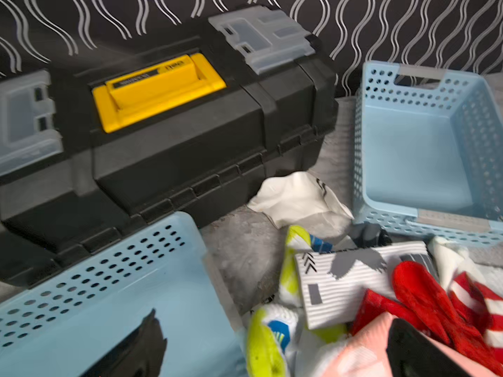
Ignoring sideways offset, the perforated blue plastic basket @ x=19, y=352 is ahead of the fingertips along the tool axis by 11.0 cm.
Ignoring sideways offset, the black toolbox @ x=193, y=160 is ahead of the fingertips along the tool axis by 17.3 cm.
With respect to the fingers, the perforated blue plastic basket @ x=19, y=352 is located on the left.
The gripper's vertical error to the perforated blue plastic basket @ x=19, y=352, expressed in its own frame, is 18.9 cm down.
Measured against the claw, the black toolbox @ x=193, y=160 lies left.
